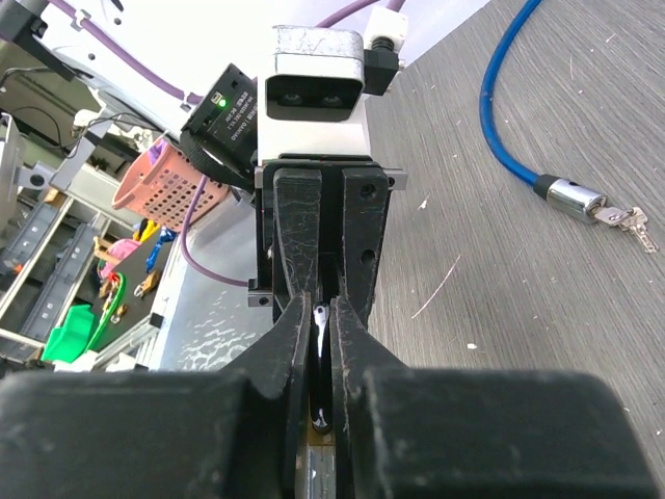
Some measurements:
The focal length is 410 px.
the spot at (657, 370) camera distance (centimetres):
25.1
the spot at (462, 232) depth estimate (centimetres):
41.5
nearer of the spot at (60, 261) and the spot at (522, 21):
spot at (522, 21)
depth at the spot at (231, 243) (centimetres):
80.6
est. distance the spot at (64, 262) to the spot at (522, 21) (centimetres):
410.0
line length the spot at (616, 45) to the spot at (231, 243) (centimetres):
65.2
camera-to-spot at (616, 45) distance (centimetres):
39.6
